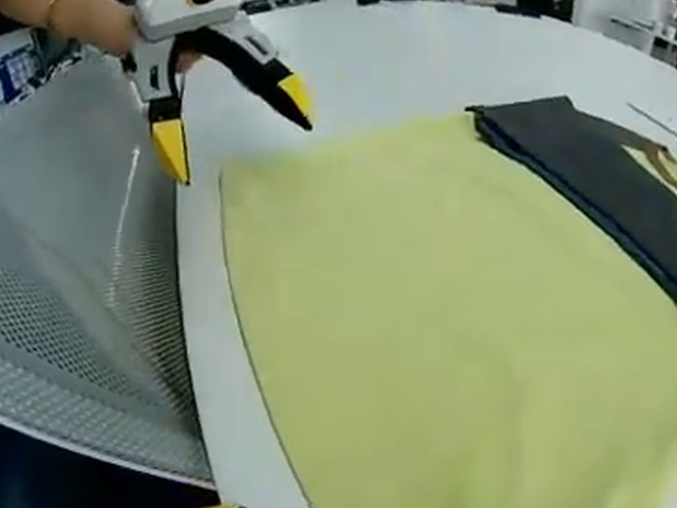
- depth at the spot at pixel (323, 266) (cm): 23.8
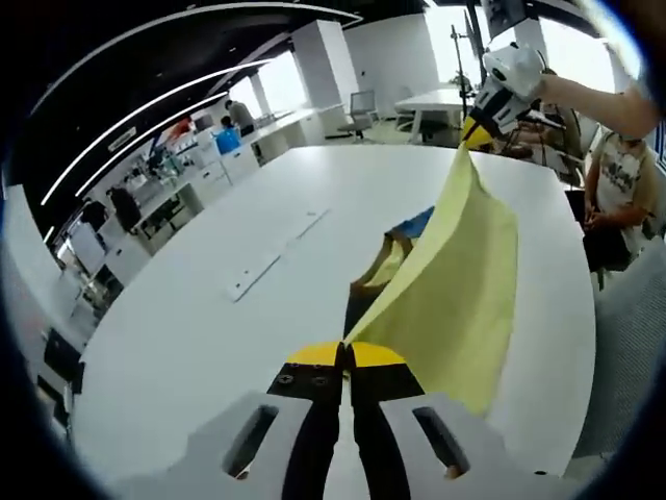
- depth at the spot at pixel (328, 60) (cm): 287.3
